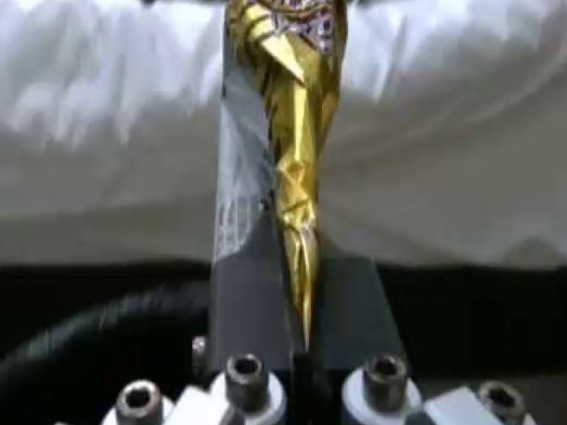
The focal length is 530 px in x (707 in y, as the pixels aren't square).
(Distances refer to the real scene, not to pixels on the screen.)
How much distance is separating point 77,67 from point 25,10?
0.227ft

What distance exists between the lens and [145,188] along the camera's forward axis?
556mm

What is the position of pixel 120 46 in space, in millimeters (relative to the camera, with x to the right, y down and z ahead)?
(-173, -132, 557)

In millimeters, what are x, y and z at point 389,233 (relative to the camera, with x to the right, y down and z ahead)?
(129, 21, 661)

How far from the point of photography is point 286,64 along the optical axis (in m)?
0.14

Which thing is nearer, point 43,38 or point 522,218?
point 43,38

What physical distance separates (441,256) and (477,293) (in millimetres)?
92

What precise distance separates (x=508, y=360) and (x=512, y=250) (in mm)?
140

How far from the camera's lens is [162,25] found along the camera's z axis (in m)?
0.58

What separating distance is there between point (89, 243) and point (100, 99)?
0.12 meters

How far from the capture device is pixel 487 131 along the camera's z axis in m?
0.68

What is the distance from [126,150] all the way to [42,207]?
0.324 feet

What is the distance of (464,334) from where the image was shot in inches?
29.18

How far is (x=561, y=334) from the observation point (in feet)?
2.60

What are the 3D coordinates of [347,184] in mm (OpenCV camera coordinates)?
(74, -23, 634)

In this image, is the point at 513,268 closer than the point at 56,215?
No

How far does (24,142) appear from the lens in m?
0.52

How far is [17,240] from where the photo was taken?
550 millimetres

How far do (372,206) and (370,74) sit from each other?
12.0 cm

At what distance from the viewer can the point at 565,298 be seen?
0.78 metres

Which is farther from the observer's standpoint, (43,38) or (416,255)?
(416,255)
